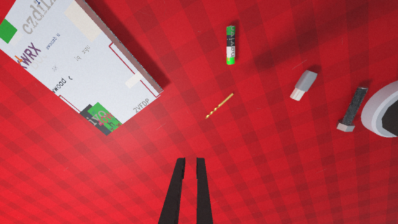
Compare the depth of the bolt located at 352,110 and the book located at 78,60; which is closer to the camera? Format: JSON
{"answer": "book"}
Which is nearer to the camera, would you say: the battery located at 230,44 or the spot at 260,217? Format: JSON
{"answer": "battery located at 230,44"}
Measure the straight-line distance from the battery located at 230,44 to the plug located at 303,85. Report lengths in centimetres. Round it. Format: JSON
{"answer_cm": 12}
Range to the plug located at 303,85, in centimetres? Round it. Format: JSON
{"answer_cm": 21}
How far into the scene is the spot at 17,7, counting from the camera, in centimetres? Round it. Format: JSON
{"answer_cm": 17}
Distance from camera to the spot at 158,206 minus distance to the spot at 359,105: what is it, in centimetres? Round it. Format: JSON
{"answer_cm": 14}
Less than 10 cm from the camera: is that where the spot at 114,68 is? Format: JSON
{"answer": false}
